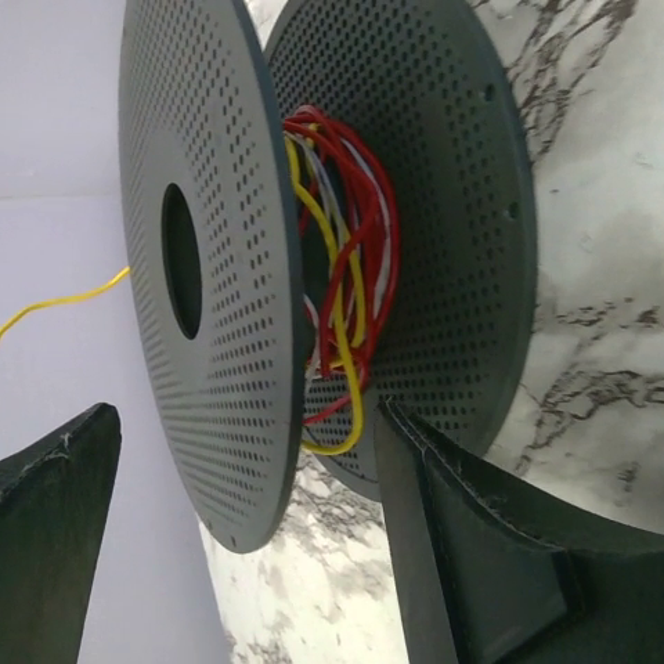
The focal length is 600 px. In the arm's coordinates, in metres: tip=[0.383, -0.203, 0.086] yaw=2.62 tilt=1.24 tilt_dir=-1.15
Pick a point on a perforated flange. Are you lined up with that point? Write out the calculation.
Perforated flange: pixel (202, 155)
Spot straight below the gripper: (256, 413)
Error right in the image ≈ -0.031 m
Error up in the image ≈ 0.063 m
Image right, in the arm's axes = (cos(yaw), sin(yaw)) = (cos(2.62), sin(2.62)) = (-0.867, 0.498)
Image up, in the arm's axes = (-sin(yaw), cos(yaw)) = (-0.498, -0.867)
Move = error right × image right + error up × image up = -0.031 × (-0.867, 0.498) + 0.063 × (-0.498, -0.867) = (-0.004, -0.070) m
Goal = tip + move = (0.383, -0.203) + (-0.004, -0.070) = (0.379, -0.273) m
Distance to move = √((-0.004)² + (-0.070)²) = 0.070 m
Lined up (within 0.02 m)? 0.070 ≥ 0.02, so no
